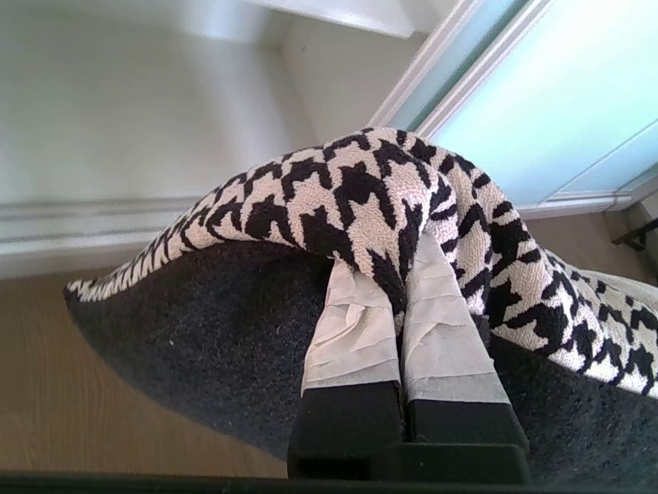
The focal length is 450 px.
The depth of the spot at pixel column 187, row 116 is 102.0 cm.
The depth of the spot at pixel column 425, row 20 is 70.7 cm.
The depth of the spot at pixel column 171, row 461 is 84.2 cm.
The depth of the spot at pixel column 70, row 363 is 84.6 cm.
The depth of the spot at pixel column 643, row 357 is 16.5 cm.
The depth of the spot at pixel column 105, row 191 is 87.1 cm.
